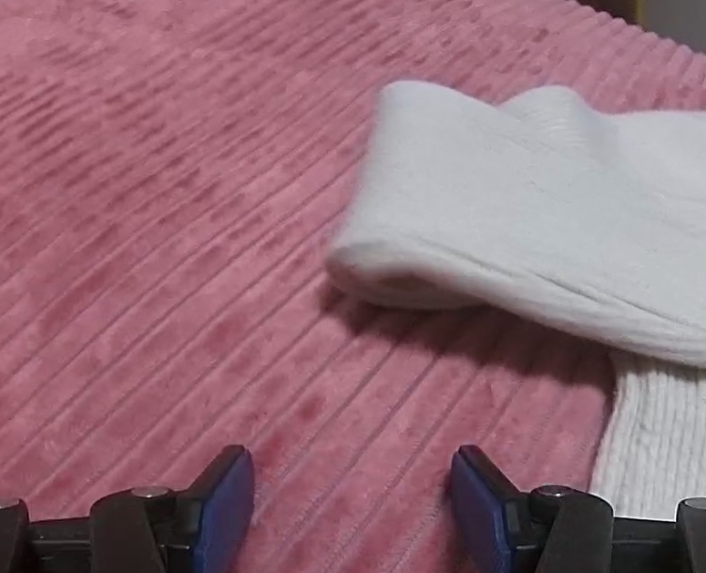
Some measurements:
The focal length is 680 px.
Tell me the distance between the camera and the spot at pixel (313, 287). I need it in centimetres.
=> 21
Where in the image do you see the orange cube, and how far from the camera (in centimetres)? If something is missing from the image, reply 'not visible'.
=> not visible
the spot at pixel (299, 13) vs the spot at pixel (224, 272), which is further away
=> spot at pixel (299, 13)
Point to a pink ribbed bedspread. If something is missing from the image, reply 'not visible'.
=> (26, 240)
